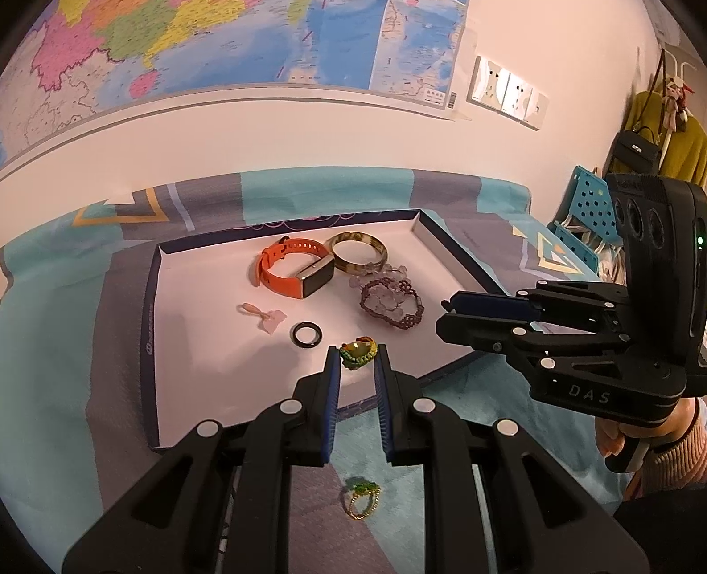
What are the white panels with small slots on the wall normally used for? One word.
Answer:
Power
need distance the shallow white tray near (183, 335) to the spot at pixel (187, 306)
(Unit: centimeters) Reply in plain English.
Answer:
Just about 3.1 centimeters.
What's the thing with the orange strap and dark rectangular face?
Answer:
It's a fitness band or smartwatch.
From this vantage point, how far off is the shallow white tray near (183, 335) in centimeters? Reply in plain English.
Answer:
17.9 centimeters from the camera.
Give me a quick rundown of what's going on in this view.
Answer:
A black gripper is over a bed or similar fabric-covered surface, with a shallow white box holding a few wearable accessories. A green and gold piece is at the gripper tips, and a gold ring with a green top lies on the fabric outside the box. A second gripper is held by a person on the right, and a colorful map hangs on the wall behind.
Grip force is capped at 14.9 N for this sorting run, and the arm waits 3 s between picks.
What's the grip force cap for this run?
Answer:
14.9 N
